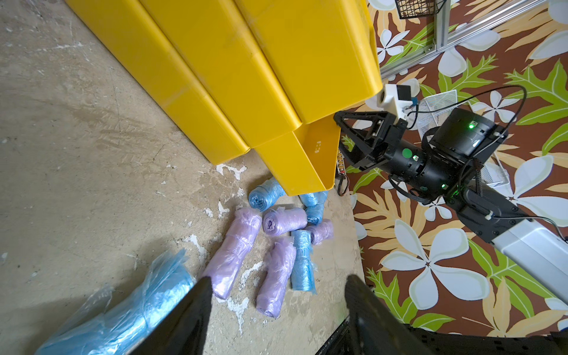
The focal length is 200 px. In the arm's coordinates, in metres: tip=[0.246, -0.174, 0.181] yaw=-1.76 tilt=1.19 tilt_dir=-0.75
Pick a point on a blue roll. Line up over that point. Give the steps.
Blue roll: pixel (122, 314)
Going straight down, the gripper lands at: (153, 281)
Error right in the image: about -0.016 m
Error up in the image: about -0.021 m
Image right, in the arm's axes = (cos(yaw), sin(yaw)) = (cos(-1.76), sin(-1.76)) = (-0.188, -0.982)
Image up, in the arm's axes = (-sin(yaw), cos(yaw)) = (0.982, -0.188)
Move = error right * image right + error up * image up = -0.016 * (-0.188, -0.982) + (-0.021) * (0.982, -0.188) = (-0.018, 0.020) m
New position = tip + move = (0.246, -0.174) + (-0.018, 0.020) = (0.228, -0.154) m
Length of the move = sqrt((-0.018)^2 + 0.020^2) = 0.027 m
Lined up before moving (within 0.02 m)? 0.027 >= 0.02, so no
